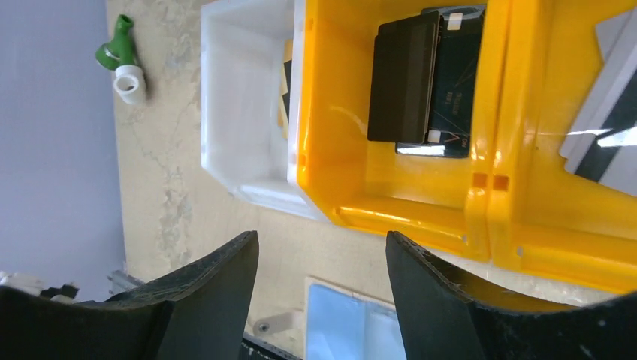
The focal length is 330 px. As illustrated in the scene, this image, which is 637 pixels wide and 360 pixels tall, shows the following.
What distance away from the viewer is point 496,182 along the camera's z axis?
0.152 m

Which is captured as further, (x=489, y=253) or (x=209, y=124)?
(x=209, y=124)

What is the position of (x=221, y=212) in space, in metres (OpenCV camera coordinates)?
(-0.131, 0.036, 0.418)

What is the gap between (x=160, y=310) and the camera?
0.061m

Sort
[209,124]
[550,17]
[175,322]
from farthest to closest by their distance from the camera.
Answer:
[209,124] → [550,17] → [175,322]

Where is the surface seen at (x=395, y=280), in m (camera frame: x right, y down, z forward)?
(0.028, 0.038, 0.128)

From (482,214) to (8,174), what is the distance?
703mm

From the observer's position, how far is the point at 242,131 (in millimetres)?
317

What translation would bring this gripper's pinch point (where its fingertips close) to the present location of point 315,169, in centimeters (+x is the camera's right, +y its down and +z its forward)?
(-0.5, -3.6, 7.7)

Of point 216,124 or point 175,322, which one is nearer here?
point 175,322

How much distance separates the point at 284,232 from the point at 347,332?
0.391 feet

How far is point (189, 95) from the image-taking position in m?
0.438

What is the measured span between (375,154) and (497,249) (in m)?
0.126

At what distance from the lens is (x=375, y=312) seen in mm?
285

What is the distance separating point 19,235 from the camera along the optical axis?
547 mm

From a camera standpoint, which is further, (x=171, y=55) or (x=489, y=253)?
(x=171, y=55)

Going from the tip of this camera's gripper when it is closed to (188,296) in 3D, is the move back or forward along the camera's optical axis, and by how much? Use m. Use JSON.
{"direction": "back", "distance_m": 0.074}

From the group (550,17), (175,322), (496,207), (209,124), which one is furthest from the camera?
(209,124)

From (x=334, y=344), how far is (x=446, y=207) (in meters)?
0.177

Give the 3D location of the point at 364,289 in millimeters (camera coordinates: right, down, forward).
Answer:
(37, 96, 297)

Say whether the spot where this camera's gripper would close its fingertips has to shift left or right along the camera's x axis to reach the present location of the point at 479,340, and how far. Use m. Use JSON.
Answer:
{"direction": "right", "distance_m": 0.031}

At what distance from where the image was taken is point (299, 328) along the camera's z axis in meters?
0.351

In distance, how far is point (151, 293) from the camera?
0.075m

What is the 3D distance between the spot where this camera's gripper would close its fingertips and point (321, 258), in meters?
0.182

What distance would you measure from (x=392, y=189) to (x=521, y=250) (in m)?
0.110

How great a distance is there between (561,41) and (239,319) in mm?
230

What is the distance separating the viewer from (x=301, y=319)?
346mm
